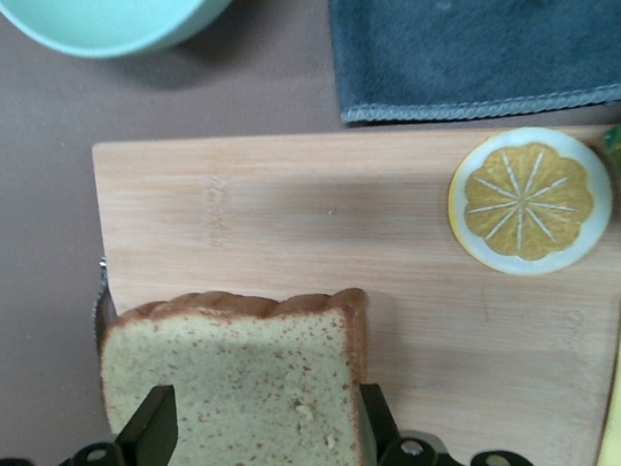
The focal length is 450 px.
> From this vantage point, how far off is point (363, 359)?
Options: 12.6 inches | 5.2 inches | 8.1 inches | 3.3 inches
8.1 inches
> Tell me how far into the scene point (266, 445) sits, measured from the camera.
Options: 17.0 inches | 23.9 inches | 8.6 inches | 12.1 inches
8.6 inches
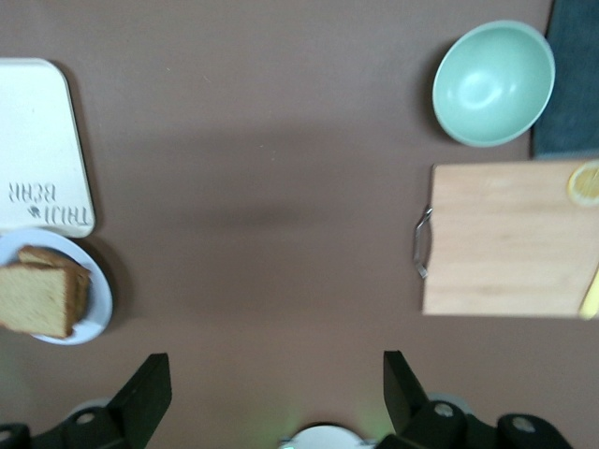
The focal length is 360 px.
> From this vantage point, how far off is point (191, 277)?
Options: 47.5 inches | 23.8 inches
23.8 inches
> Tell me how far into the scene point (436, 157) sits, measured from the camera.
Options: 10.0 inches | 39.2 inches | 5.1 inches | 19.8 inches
19.8 inches
